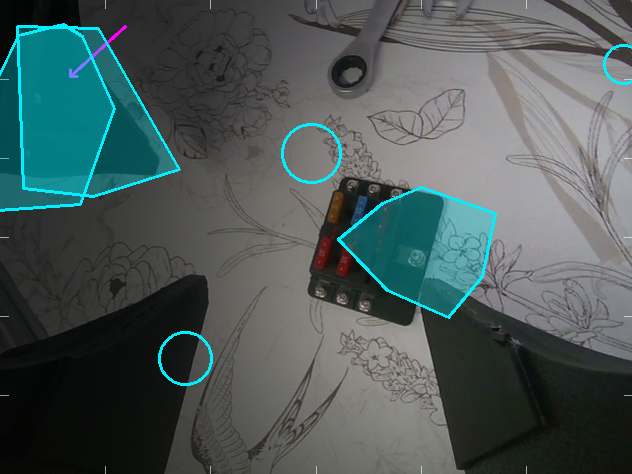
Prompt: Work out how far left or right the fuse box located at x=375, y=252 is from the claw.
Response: Right by 4.0 cm.

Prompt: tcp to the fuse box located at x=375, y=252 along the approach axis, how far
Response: 6.4 cm.

